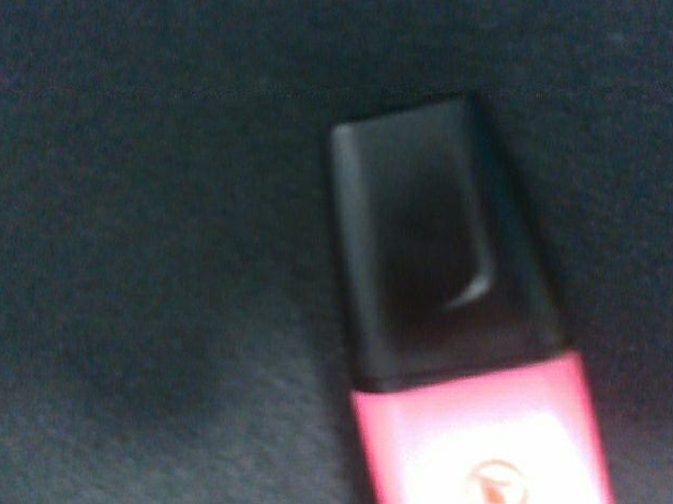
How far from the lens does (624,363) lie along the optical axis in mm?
87

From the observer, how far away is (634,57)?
0.088 metres

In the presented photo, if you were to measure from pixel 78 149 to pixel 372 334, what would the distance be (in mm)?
49

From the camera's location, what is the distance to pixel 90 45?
0.298 feet

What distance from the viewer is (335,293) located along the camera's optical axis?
3.51 inches

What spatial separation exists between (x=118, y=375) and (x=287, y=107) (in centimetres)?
4.3

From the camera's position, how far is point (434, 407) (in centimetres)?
7.2

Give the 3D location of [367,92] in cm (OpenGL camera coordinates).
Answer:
(0.4, 2.2, -8.9)

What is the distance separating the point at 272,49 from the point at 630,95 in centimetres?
4.9

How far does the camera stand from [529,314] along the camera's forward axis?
72 mm

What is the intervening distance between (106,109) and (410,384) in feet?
0.183

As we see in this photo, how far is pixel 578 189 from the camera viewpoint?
0.289ft

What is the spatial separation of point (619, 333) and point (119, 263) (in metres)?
0.068

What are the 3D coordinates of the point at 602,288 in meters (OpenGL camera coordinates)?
(0.036, -0.005, -0.088)

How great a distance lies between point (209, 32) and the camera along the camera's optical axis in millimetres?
90

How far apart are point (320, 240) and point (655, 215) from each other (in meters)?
0.045

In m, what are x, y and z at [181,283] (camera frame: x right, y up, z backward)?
(-0.021, -0.004, -0.090)

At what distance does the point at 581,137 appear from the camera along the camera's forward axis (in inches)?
3.47
